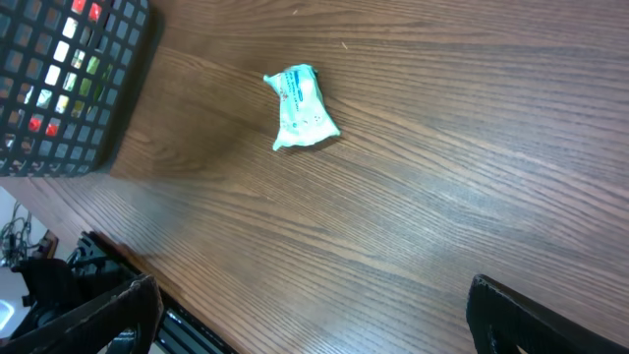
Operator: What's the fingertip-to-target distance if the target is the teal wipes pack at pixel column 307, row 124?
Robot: approx. 32.2 cm
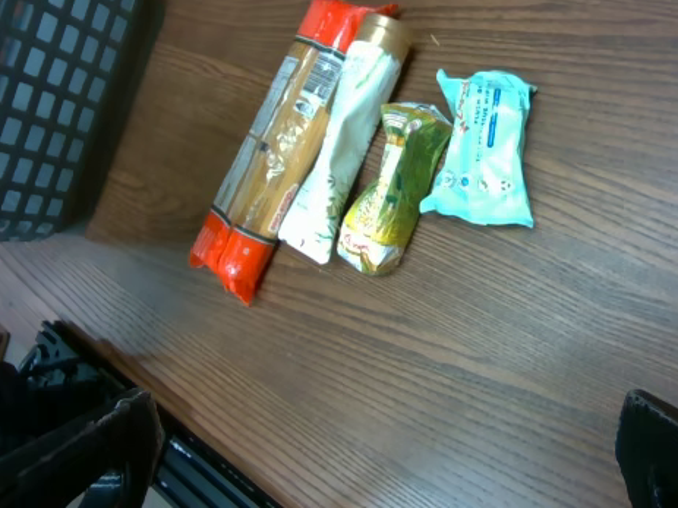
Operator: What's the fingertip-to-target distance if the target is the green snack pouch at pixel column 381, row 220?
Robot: approx. 27.6 cm
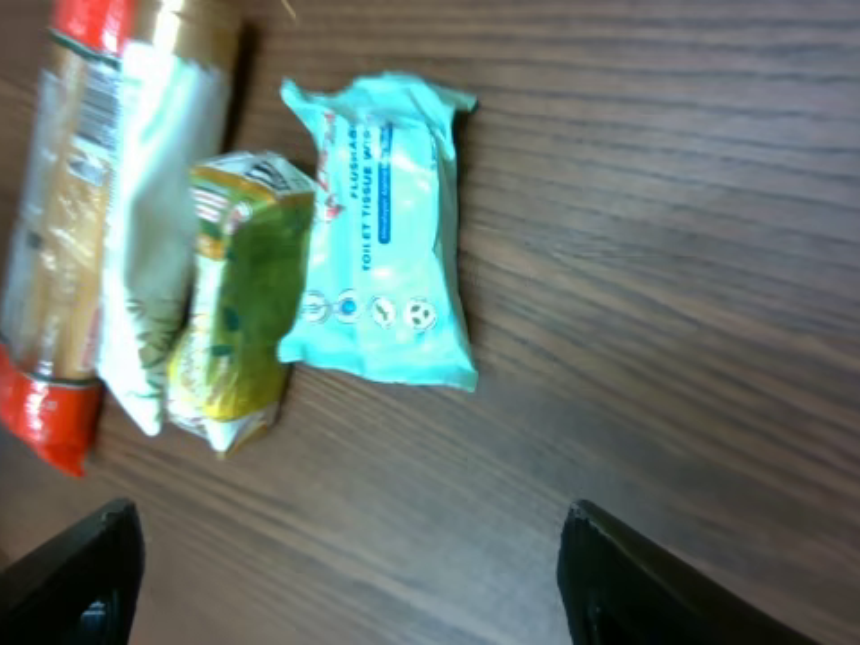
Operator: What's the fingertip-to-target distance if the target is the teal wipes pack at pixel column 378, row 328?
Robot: approx. 14.5 cm
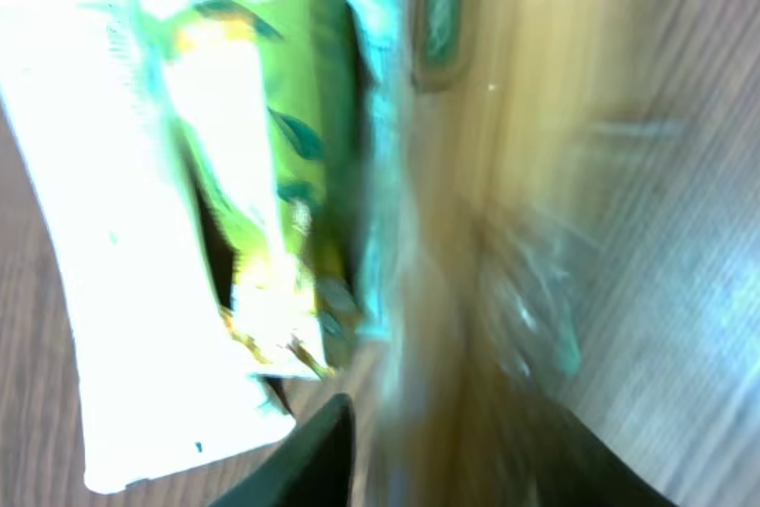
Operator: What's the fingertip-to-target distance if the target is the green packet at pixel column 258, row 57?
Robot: approx. 10.9 cm
